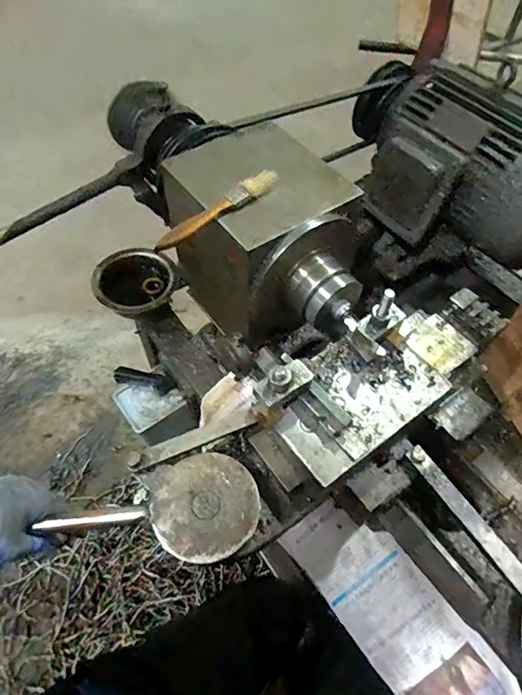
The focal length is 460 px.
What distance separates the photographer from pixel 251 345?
23.06 inches

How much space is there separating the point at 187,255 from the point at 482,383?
18.93 inches

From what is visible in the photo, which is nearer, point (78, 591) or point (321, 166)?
point (321, 166)

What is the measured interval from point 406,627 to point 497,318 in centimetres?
36.4

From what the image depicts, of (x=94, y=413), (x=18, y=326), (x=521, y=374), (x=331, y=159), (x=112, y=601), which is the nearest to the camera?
(x=521, y=374)

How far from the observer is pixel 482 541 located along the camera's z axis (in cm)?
42.5

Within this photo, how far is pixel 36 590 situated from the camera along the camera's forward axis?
1.16 m

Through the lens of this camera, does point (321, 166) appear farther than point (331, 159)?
No

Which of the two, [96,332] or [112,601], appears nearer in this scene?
[112,601]

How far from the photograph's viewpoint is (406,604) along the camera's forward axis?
50.0cm

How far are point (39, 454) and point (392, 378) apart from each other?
1.25 metres

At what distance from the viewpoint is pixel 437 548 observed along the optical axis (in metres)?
0.45

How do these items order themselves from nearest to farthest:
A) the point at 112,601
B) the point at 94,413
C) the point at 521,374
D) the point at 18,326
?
the point at 521,374 < the point at 112,601 < the point at 94,413 < the point at 18,326

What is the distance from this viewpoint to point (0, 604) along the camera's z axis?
1.13m

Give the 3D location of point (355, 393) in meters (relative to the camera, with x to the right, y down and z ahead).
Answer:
(0.096, 0.047, 0.465)

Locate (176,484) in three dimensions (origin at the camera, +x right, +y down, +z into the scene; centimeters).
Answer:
(-8.2, 13.3, 44.6)

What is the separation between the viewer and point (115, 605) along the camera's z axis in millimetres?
1101

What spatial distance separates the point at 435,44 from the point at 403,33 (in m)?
0.09

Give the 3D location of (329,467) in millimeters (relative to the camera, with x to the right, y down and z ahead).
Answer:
(63, 110, 420)

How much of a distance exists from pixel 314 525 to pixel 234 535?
0.621 feet

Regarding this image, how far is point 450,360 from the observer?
53.2 cm

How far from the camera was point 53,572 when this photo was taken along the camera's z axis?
1.18m

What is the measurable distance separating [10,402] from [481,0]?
1544mm
